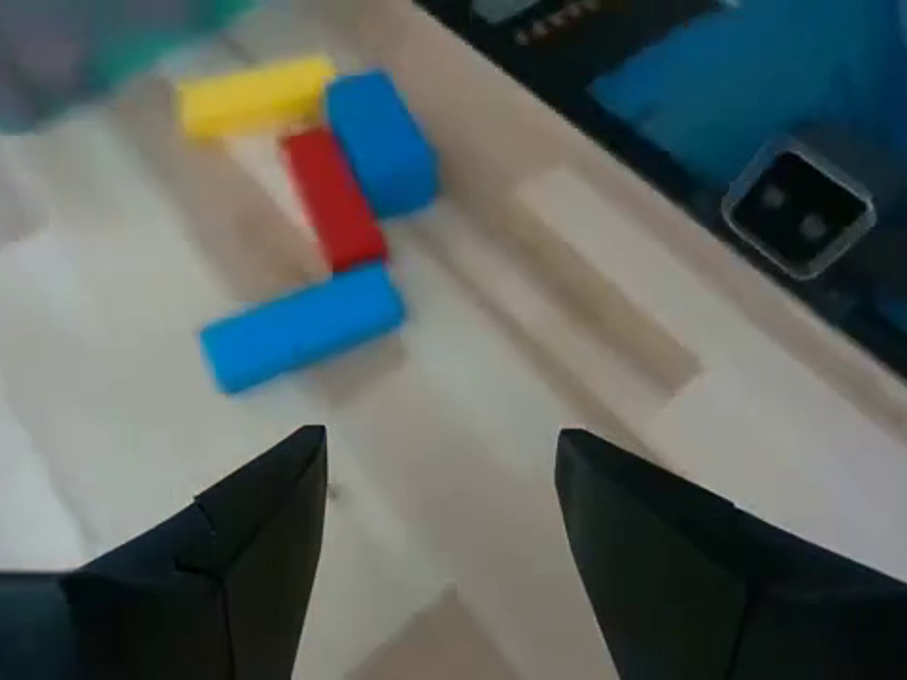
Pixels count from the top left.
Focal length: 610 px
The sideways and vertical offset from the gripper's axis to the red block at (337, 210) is 0.031 m left and 0.021 m up.
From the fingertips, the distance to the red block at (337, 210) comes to 0.165 m.
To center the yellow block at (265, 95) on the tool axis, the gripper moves 0.068 m left and 0.068 m up.
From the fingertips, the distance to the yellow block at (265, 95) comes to 0.235 m.
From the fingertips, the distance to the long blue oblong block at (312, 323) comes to 0.128 m.
